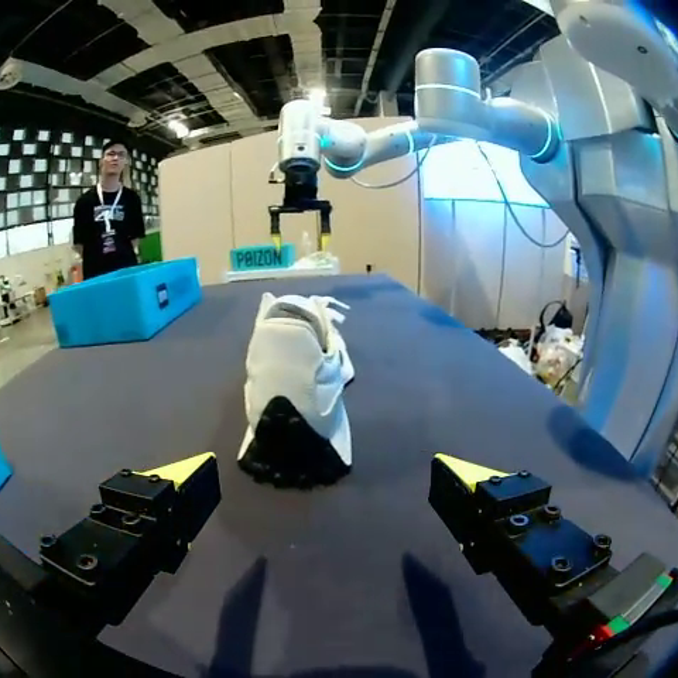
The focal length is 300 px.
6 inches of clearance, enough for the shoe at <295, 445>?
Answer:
yes
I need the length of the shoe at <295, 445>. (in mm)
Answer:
146
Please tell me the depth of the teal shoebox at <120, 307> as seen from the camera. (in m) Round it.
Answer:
0.51
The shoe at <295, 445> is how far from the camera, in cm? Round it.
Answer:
20
